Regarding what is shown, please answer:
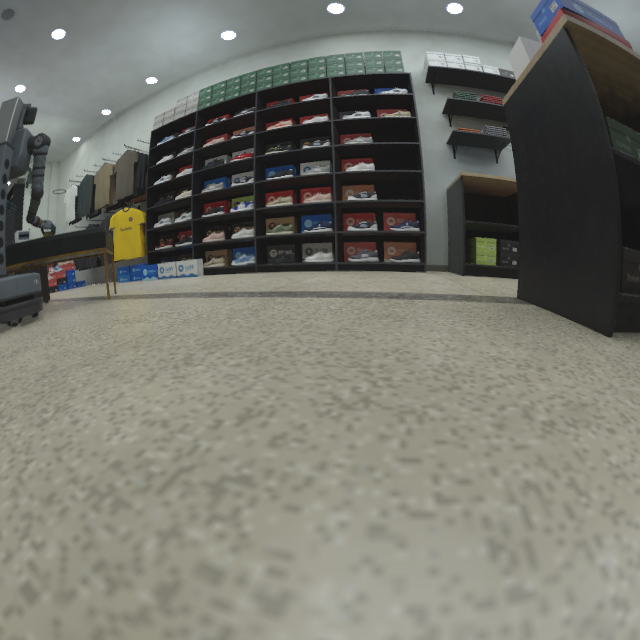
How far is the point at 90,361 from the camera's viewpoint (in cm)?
37.3

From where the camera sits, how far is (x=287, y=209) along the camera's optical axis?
274.8cm

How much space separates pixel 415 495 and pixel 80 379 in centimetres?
45.7

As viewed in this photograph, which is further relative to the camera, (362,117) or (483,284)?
(362,117)

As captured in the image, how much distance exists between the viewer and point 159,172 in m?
3.078

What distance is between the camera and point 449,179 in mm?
2428

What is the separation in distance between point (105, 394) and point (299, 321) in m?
0.445

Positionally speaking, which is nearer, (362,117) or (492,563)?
(492,563)

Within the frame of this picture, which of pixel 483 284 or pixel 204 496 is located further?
pixel 483 284

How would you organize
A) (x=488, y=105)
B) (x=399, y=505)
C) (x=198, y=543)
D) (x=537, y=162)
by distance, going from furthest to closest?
(x=488, y=105), (x=537, y=162), (x=399, y=505), (x=198, y=543)

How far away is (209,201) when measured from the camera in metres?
3.106

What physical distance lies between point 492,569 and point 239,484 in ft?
0.558

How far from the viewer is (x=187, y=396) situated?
11.28 inches

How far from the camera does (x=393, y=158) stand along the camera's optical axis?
2.510 meters

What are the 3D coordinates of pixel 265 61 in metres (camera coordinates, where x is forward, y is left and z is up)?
(2.473, 0.732, 3.471)

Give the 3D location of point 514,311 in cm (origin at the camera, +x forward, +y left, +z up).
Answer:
(69.5, -59.6, 2.6)

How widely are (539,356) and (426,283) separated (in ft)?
3.807

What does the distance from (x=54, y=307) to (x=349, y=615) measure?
2053mm

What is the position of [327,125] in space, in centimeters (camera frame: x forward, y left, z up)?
(235.6, -7.8, 201.9)

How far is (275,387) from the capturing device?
31.5 cm

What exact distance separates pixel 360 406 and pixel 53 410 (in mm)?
375

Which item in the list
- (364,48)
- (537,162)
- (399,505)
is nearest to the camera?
(399,505)

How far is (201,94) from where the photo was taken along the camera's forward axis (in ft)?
8.058
